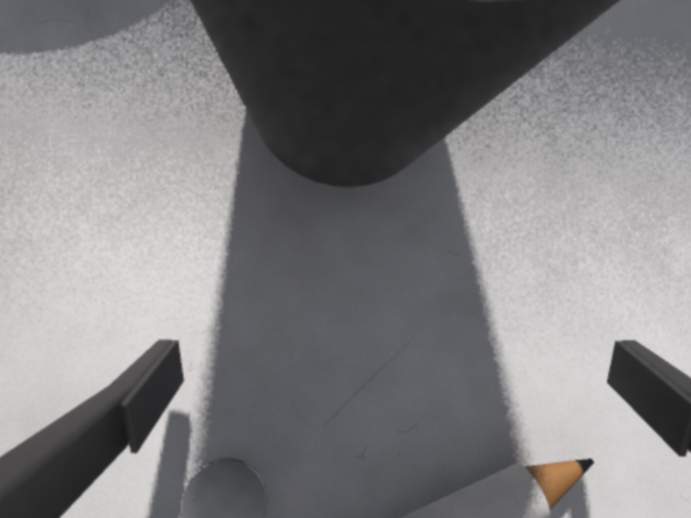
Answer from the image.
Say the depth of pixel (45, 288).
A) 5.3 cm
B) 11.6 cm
B
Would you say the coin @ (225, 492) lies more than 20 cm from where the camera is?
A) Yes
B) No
B
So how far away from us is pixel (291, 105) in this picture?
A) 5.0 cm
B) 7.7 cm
B
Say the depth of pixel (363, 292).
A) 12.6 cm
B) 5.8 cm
A
